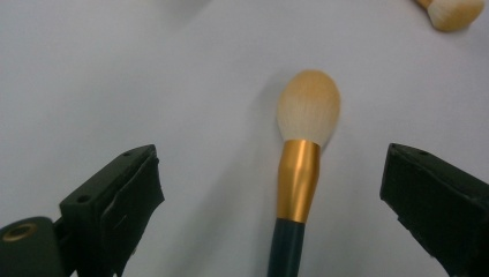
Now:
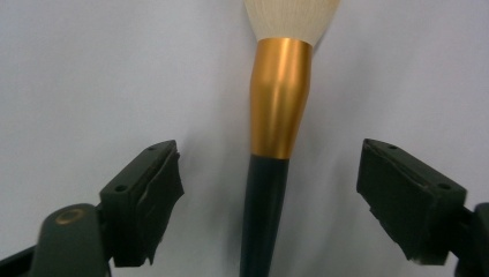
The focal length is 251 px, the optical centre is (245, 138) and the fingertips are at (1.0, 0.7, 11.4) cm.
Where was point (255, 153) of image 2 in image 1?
[279, 216]
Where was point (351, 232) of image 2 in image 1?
out of view
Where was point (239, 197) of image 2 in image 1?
[266, 250]
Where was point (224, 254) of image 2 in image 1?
out of view
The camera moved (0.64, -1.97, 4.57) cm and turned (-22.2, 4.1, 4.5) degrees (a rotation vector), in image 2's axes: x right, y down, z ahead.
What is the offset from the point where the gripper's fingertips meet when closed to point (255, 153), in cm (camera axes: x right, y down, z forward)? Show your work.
Match in image 1: (279, 216)
Lens distortion: small
With the camera's turn undone = (279, 216) rotated by (22.2, -4.1, -4.5) degrees = (262, 114)
Disparity in y = 114 - 153 = -39 px
Pixels from centre = 114 - 138 = -24 px
Depth = (focal length * move down - pixels from centre * move ahead) / disparity = (251 * (-1.97) - (-24) * 4.57) / (-39) = (-494.47 - (-109.68)) / (-39) = -384.79 / (-39) = 9.9 cm
Right of the camera = (x - centre x) * depth / focal length = (255 - 245) * 9.9 / 251 = 0.4 cm
Down from the camera = (y - centre y) * depth / focal length = (153 - 138) * 9.9 / 251 = 0.6 cm
Offset = (right, down, depth) - fingertips = (0.4, 0.6, 9.9) - (1.0, 0.7, 11.4) = (-0.6, -0.1, -1.5) cm
Between the fingers? yes
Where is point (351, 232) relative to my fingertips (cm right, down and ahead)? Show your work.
Match in image 1: out of view, so can't triangulate
Depth ~ 12.7 cm
Right of the camera = (x - centre x) * depth / focal length = (351 - 245) * 12.7 / 251 = 5.4 cm
Down from the camera = (y - centre y) * depth / focal length = (232 - 138) * 12.7 / 251 = 4.8 cm
Offset = (right, down, depth) - fingertips = (5.4, 4.8, 12.7) - (1.0, 0.7, 11.4) = (4.4, 4.1, 1.3) cm
Between the fingers? no
